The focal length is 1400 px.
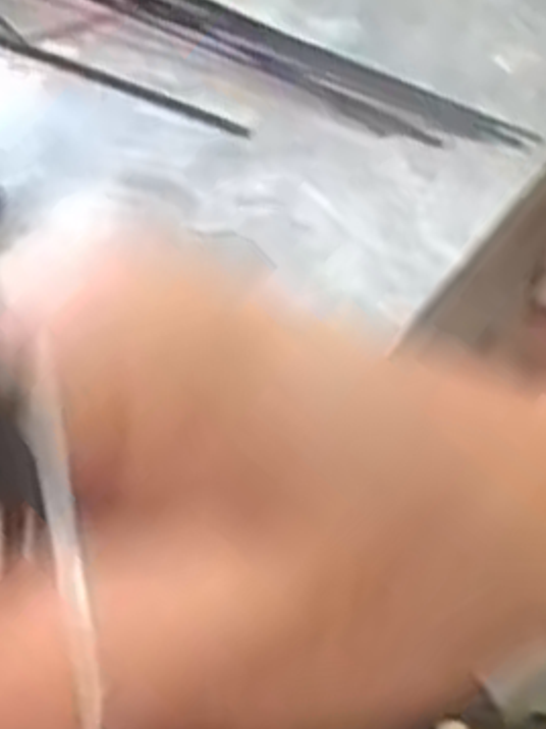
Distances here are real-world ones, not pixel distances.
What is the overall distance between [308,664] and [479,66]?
0.51 meters

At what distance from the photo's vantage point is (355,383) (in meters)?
0.19

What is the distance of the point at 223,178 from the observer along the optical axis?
611mm

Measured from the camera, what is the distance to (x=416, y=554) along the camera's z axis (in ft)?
0.61

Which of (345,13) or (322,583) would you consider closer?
(322,583)

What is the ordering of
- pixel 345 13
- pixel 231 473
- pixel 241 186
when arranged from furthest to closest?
pixel 345 13
pixel 241 186
pixel 231 473

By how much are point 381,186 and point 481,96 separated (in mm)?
78

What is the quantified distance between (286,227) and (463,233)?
0.07 m

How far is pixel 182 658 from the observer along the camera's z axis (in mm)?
178

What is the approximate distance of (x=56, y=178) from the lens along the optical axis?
603 millimetres

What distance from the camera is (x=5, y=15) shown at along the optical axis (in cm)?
70.9

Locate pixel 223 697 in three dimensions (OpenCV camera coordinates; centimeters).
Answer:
(-0.6, 4.2, 18.1)

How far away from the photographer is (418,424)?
194 mm

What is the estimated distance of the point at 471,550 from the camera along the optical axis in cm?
19.0

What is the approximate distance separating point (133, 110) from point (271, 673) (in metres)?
0.49

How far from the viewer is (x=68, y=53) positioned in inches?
27.58

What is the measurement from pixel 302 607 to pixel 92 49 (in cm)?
56.0

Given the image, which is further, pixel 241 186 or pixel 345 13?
pixel 345 13

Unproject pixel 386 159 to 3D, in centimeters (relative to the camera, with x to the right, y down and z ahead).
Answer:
(5.0, -9.0, 61.1)

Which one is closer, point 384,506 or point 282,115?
point 384,506

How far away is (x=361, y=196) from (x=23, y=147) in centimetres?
15.2

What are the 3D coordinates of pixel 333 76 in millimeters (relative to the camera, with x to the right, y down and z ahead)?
(28, -136, 654)

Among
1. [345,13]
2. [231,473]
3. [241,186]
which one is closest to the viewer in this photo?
[231,473]
